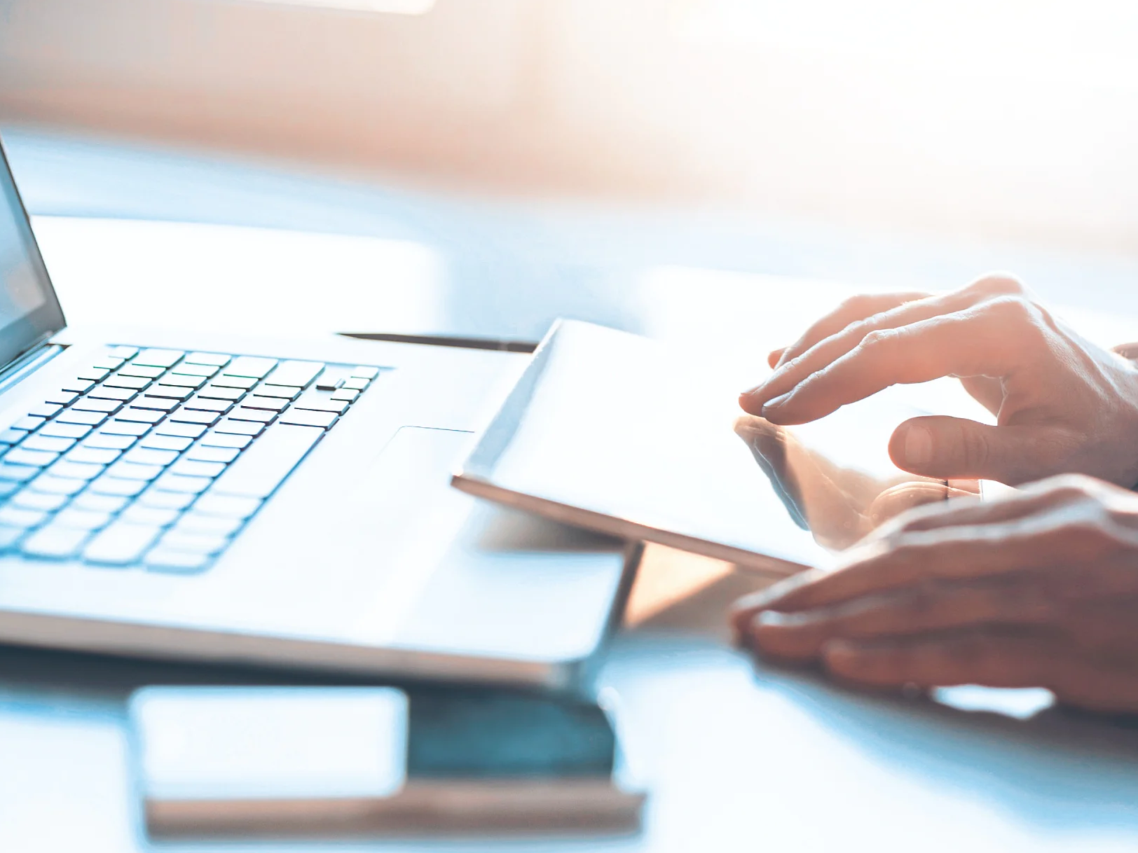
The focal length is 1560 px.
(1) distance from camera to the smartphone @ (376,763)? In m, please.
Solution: ~0.435 m
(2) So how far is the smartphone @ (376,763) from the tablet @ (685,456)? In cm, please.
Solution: ~18.8 cm
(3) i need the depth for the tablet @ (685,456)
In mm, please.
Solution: ~573 mm
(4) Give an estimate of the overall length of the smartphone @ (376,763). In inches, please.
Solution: ~5.4 in
